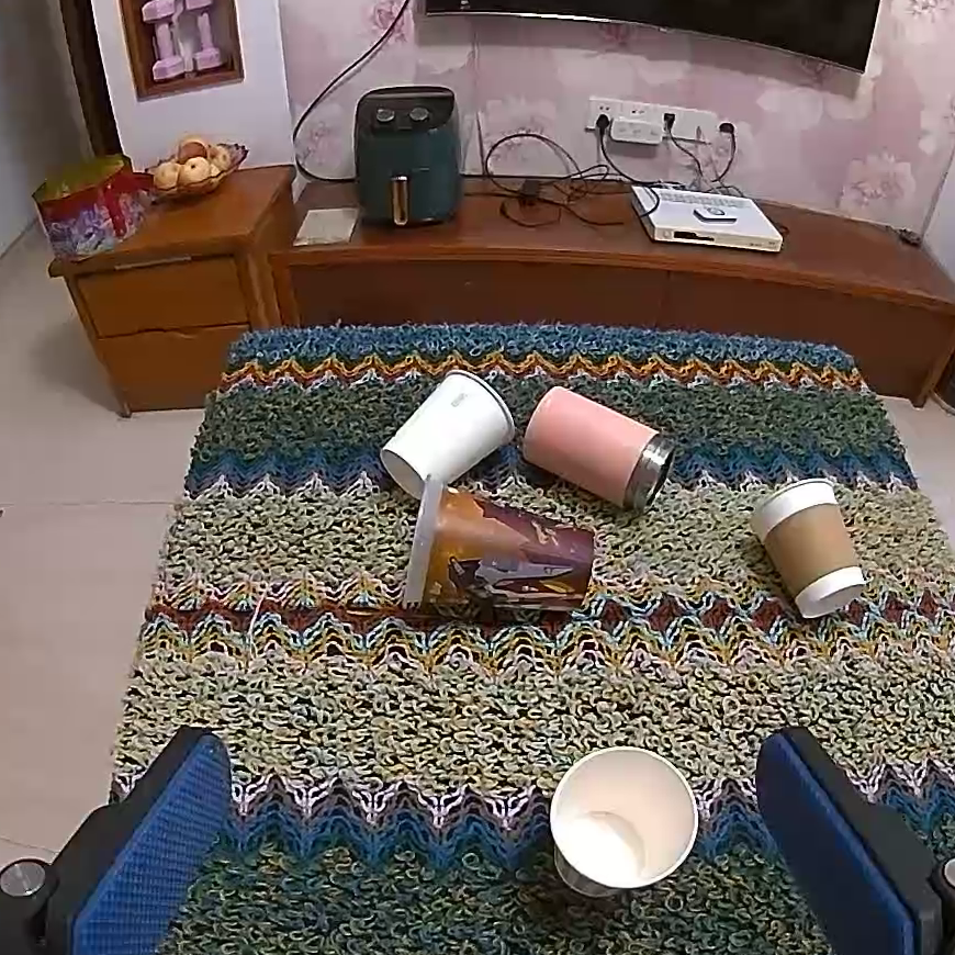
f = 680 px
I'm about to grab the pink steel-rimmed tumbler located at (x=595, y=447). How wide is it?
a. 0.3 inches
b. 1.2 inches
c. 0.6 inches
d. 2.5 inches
d. 2.5 inches

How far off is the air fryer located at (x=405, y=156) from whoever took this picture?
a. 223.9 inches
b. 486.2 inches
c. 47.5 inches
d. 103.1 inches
c. 47.5 inches

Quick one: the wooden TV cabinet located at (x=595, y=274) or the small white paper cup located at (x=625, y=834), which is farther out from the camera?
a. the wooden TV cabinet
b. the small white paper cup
a. the wooden TV cabinet

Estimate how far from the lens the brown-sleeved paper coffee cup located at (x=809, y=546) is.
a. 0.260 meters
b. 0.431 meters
b. 0.431 meters

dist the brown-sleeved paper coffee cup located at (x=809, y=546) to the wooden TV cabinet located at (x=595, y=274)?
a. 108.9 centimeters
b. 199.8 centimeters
a. 108.9 centimeters

